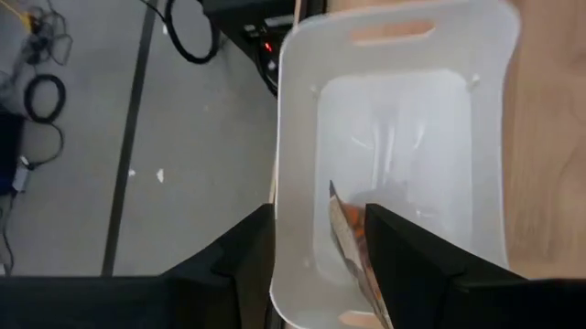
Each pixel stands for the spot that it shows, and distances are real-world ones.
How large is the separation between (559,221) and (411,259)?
7.96 inches

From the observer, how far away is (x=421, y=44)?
210 millimetres

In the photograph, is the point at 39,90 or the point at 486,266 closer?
the point at 486,266

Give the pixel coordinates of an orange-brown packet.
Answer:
[349,246]

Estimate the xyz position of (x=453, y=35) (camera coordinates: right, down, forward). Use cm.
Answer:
(10.5, -8.8, 19.5)

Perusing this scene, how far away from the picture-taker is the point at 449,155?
228mm

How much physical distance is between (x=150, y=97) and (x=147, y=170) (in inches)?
13.74

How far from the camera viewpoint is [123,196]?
55.35 inches

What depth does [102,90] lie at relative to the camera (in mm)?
1507

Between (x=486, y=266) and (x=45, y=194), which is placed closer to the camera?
(x=486, y=266)

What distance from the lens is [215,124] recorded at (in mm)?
1275

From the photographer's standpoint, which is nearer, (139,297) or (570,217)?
(139,297)

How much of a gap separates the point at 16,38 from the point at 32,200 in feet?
3.23

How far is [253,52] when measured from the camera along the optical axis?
0.83m

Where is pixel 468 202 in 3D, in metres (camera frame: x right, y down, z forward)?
(0.129, 0.026, 0.220)

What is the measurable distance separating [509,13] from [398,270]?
0.16 metres

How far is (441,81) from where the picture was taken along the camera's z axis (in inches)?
9.21

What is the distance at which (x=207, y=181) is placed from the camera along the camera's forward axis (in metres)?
1.26
